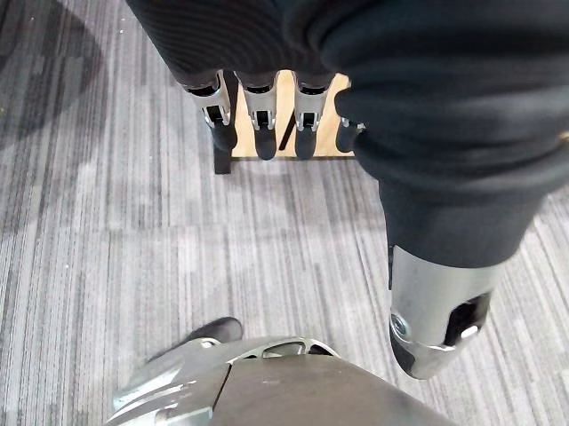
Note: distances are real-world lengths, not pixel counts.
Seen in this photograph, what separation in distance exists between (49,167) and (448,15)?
0.750m

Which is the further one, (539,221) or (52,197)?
(539,221)

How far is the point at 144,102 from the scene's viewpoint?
25.93 inches

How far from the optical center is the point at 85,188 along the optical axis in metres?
0.566

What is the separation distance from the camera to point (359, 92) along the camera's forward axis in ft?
0.210

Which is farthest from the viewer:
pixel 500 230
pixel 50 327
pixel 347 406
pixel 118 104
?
pixel 118 104

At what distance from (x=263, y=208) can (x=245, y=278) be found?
0.553 ft

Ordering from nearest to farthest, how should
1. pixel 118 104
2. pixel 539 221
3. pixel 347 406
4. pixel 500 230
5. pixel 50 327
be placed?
1. pixel 500 230
2. pixel 347 406
3. pixel 50 327
4. pixel 118 104
5. pixel 539 221

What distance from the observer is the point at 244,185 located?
2.117 ft

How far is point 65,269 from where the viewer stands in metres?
0.515

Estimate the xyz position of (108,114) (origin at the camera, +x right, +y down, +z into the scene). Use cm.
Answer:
(-42.9, -25.2, 62.9)

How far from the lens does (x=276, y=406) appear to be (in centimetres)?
14.8

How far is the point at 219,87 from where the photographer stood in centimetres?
12.9

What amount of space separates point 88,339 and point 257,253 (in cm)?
34.6

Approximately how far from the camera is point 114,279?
0.528 metres

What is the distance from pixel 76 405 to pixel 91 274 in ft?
0.733

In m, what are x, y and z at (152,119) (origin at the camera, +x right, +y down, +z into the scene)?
(-0.337, -0.247, 0.649)

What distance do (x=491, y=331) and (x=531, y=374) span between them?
134 millimetres

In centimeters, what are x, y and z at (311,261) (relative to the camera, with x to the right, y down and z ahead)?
(4.5, 9.4, 62.8)

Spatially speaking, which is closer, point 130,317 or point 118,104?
point 130,317

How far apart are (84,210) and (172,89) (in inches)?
14.36

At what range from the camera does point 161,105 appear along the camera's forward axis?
66.6cm

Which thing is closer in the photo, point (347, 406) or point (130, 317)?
point (347, 406)
